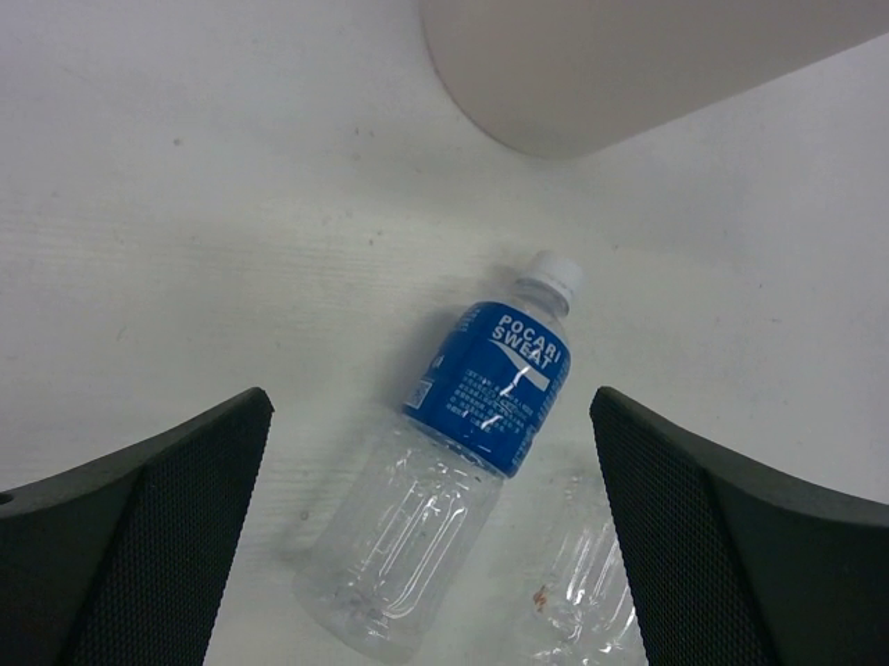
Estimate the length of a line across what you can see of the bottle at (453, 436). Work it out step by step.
Real size ≈ 21.7 cm
Edge pixels: (340, 639), (555, 255)
Size in the image = √((555 − 340)² + (639 − 255)²) = 440 px
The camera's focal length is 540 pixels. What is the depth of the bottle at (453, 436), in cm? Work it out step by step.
Distance = focal length × real size / size in the image = 540 × 21.7 / 440 = 26.6 cm
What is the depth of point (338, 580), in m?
0.265
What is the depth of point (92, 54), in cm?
23.6
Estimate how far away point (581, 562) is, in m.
0.333
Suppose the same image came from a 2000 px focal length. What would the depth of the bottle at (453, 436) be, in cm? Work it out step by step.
Distance = focal length × real size / size in the image = 2000 × 21.7 / 440 = 98.6 cm
